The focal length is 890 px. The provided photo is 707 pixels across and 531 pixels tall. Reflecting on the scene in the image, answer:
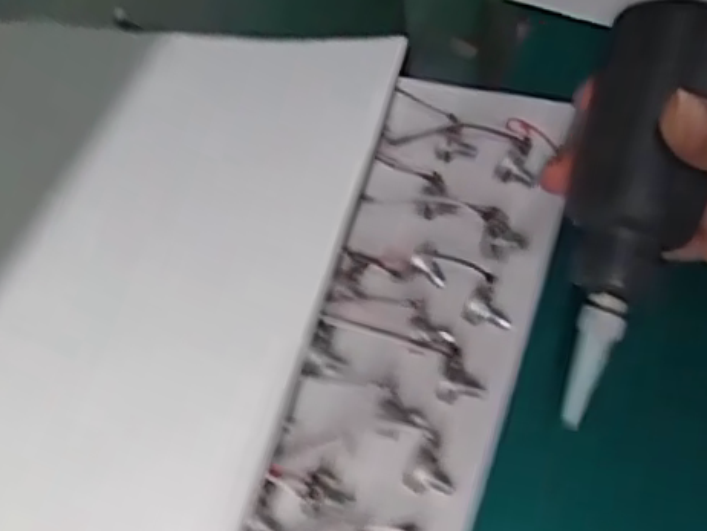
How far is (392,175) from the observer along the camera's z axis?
0.437m

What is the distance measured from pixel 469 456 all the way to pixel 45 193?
366 millimetres

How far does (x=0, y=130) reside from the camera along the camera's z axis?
57.4 cm

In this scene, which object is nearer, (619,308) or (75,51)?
(619,308)

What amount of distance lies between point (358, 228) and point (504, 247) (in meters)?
0.073

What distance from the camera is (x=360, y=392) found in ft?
1.261

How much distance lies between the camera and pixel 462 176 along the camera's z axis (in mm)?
441

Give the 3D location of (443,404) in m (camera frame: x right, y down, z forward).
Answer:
(0.039, 0.060, 0.384)

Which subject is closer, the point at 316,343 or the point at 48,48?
the point at 316,343

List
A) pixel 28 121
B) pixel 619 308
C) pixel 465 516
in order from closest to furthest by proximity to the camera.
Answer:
pixel 619 308, pixel 465 516, pixel 28 121

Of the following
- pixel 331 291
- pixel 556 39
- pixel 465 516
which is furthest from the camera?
pixel 556 39

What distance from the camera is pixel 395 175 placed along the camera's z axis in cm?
43.7

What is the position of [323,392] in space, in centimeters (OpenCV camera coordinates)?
(-1.3, 5.5, 38.9)

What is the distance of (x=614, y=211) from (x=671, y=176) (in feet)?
0.072

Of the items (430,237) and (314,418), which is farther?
(430,237)

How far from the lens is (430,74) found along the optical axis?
1.501 ft

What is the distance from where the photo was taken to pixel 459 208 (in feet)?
1.368

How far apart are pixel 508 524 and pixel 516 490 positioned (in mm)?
17

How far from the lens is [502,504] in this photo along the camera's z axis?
40.4cm

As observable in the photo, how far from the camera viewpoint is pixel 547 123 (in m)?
0.458

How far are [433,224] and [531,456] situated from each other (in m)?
0.117

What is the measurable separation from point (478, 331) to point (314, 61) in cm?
18.4

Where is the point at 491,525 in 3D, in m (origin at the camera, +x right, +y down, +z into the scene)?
(0.063, 0.118, 0.407)
